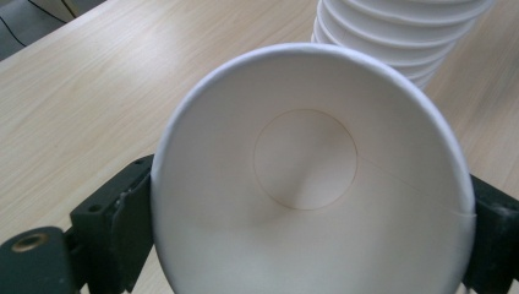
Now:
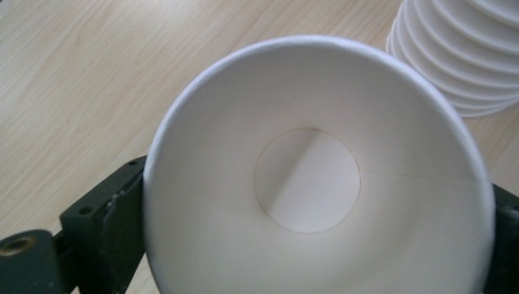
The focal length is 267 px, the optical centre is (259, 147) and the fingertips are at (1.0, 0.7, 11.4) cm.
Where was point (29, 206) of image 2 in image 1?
[7, 215]
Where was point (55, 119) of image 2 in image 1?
[45, 144]
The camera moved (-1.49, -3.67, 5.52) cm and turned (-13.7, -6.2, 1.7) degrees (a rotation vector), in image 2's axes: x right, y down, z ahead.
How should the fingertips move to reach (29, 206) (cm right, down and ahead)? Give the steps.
Match in image 1: (7, 215)
Lens distortion: small
With the camera's turn undone = (7, 215) rotated by (13.7, 6.2, -1.7) degrees = (64, 153)
Disparity in y = 153 - 206 = -53 px
Pixels from centre = 153 - 147 = 6 px
Depth = (focal length · move down - pixels from centre · move ahead) / disparity = (267 · (-3.67) - 6 · 5.52) / (-53) = (-979.89 - 33.12) / (-53) = -1013.01 / (-53) = 19.1 cm
Right of the camera ≈ -16.6 cm
Down from the camera ≈ 4.3 cm
From the fingertips = (right, down, depth) - fingertips = (-16.6, 4.3, 19.1) - (1.0, 0.7, 11.4) = (-17.6, 3.6, 7.7) cm
If I closed now, would that point be between the fingertips? no
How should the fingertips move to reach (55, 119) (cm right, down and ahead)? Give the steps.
Match in image 1: (45, 144)
Lens distortion: small
With the camera's turn undone = (45, 144) rotated by (13.7, 6.2, -1.7) degrees = (83, 87)
Disparity in y = 87 - 119 = -32 px
Pixels from centre = 87 - 147 = -60 px
Depth = (focal length · move down - pixels from centre · move ahead) / disparity = (267 · (-3.67) - (-60) · 5.52) / (-32) = (-979.89 - (-331.2)) / (-32) = -648.69 / (-32) = 20.3 cm
Right of the camera ≈ -15.7 cm
Down from the camera ≈ -2.1 cm
From the fingertips = (right, down, depth) - fingertips = (-15.7, -2.1, 20.3) - (1.0, 0.7, 11.4) = (-16.7, -2.8, 8.9) cm
If I closed now, would that point be between the fingertips? no
